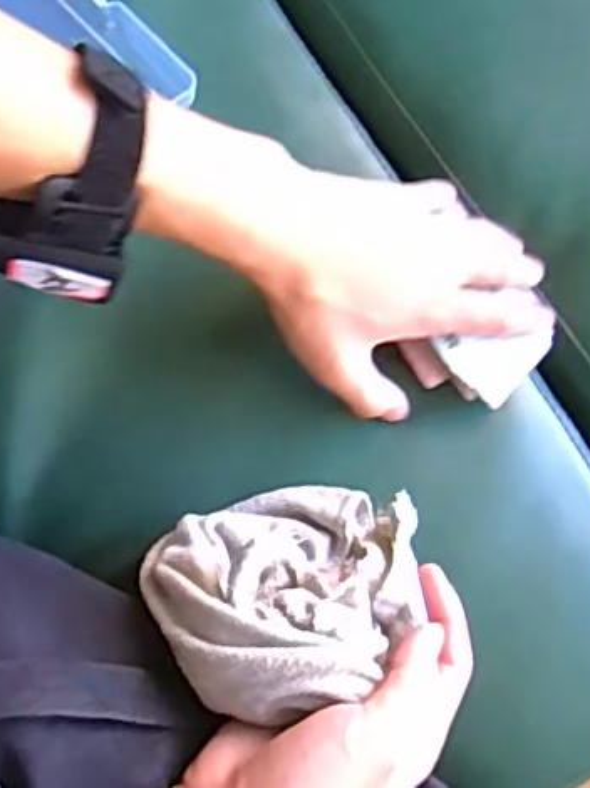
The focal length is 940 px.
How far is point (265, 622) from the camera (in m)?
0.35
